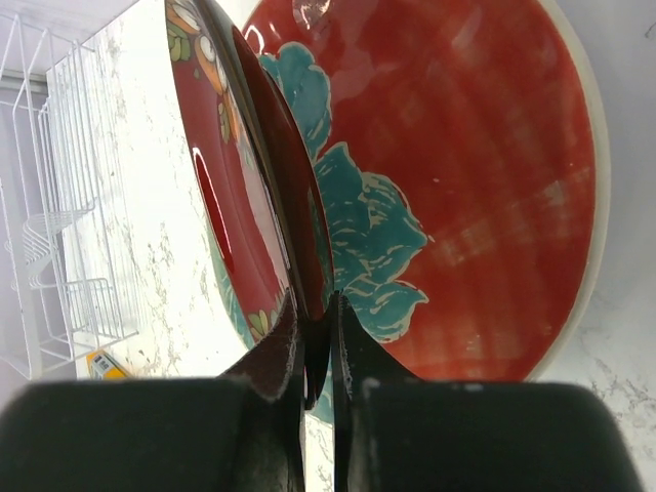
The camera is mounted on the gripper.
distance from camera to pixel column 495, row 59?
1) 26.6 cm 2) 12.6 cm
2)
Range to pixel column 557, row 80?
1) 11.1 cm 2) 19.0 cm
1)
How far from the camera would you say pixel column 139, row 42 is?
1) 20.1 cm 2) 82.2 cm 3) 40.6 cm
3)
